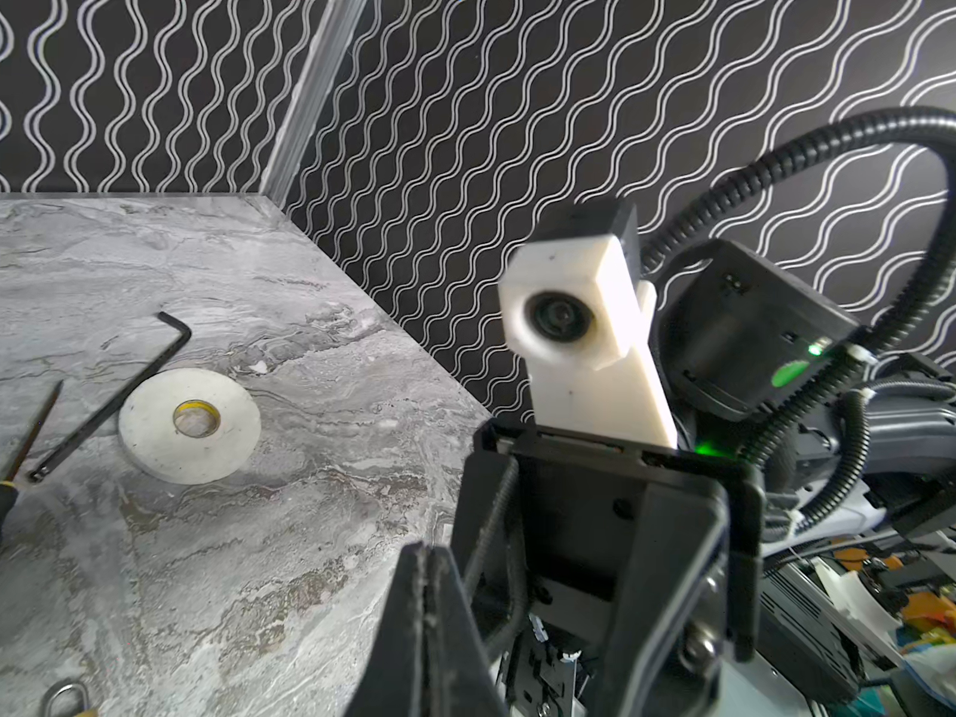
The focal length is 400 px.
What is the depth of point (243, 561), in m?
0.34
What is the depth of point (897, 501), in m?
0.32
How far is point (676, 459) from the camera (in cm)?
13.6
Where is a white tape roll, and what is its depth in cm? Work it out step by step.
Position in the image: (191, 416)
Edge pixels: (189, 368), (189, 484)
Apparent size = 484 − 368 = 116 px
Physical size ≈ 11.7 cm
Distance = focal length × physical size ÷ apparent size = 400 × 11.7 ÷ 116 = 40.3 cm
